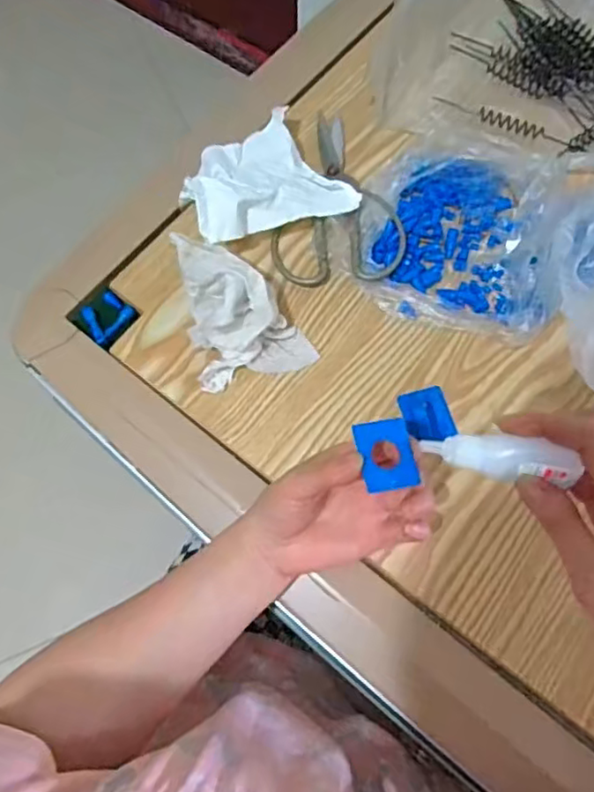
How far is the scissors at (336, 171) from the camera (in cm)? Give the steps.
Edges: (321, 113), (321, 285)
Actual size across the line of sight ≈ 14.6 cm
Apparent size = 285 − 113 = 172 px
Focal length ≈ 630 px
Depth = focal length × actual size ÷ apparent size = 630 × 14.6 ÷ 172 = 53.5 cm
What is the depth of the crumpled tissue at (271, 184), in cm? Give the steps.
Edges: (180, 193), (361, 200)
Actual size across the line of sight ≈ 15.1 cm
Apparent size = √((361 − 180)² + (200 − 193)²) = 181 px
Depth = focal length × actual size ÷ apparent size = 630 × 15.1 ÷ 181 = 52.6 cm
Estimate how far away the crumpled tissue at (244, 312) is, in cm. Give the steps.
Edges: (179, 234), (214, 393)
Actual size across the line of sight ≈ 12.5 cm
Apparent size = √((214 − 179)² + (393 − 234)²) = 163 px
Depth = focal length × actual size ÷ apparent size = 630 × 12.5 ÷ 163 = 48.3 cm
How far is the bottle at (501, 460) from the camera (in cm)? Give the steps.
Edges: (419, 447), (584, 467)
Actual size across the line of sight ≈ 8.3 cm
Apparent size = √((584 − 419)² + (467 − 447)²) = 166 px
Depth = focal length × actual size ÷ apparent size = 630 × 8.3 ÷ 166 = 31.5 cm
